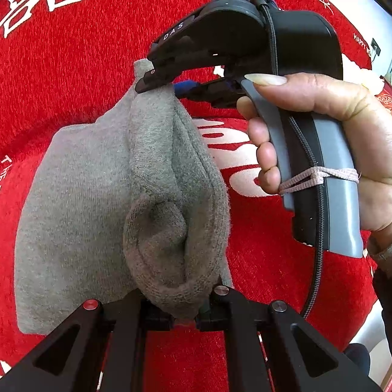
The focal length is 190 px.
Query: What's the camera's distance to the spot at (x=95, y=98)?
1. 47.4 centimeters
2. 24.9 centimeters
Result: 2
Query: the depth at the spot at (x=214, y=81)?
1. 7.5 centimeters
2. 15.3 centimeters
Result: 2
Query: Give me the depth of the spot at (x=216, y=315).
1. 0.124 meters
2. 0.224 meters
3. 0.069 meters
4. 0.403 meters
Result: 3
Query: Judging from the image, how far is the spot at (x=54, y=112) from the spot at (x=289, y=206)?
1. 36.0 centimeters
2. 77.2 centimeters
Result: 1
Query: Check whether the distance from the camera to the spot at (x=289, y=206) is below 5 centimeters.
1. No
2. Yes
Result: 1
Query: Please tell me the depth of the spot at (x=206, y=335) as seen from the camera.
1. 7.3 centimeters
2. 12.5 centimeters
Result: 2
